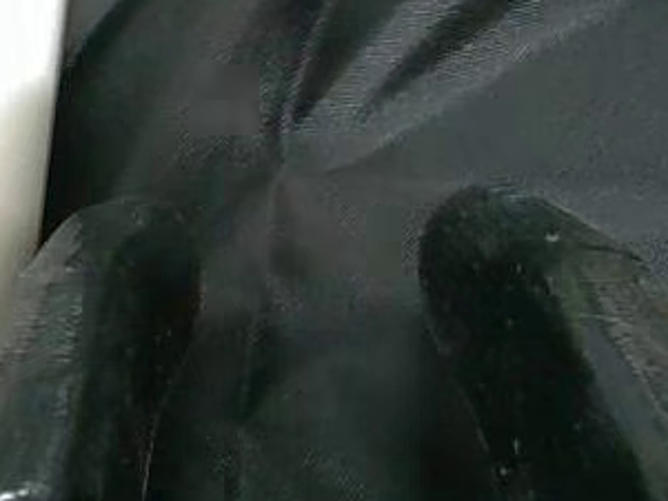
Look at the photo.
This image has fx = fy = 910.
How far does the surface at [154, 85] lie from the point of view of this shot, in centimetres? -> 12.9 cm
From this vantage point, how far off is the surface at [254, 80], in centimetres? -> 11.9 cm
Distance of the surface at [78, 269] from the lens, in centimetres? -> 7.1 cm
What's the distance from my viewpoint to the surface at [551, 94], in centimetres? -> 12.5 cm
Determine whether the surface at [189, 1] is positioned at a distance of less than 20 cm from the camera. -> yes
What's the range from the camera to the surface at [196, 43], in centimetres? -> 13.1 cm
How far into the scene is the surface at [238, 60], counting from the camera, in centimetres? -> 12.4 cm
Estimate how far the surface at [254, 80] lies from the surface at [196, 43] in the physical scene. Report lengths in centimetres. -> 1.7 cm
